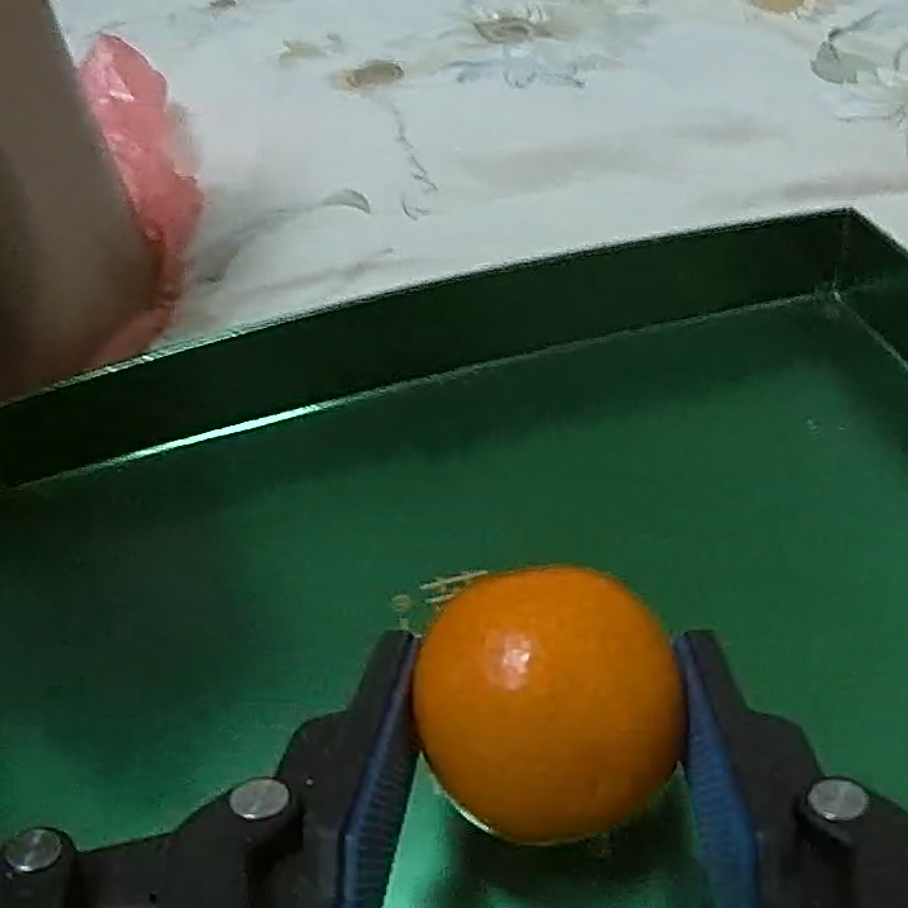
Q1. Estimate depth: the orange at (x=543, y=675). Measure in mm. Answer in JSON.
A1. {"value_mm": 94}

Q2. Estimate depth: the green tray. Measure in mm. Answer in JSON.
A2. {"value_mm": 181}

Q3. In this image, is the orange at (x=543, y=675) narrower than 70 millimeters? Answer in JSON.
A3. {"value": true}

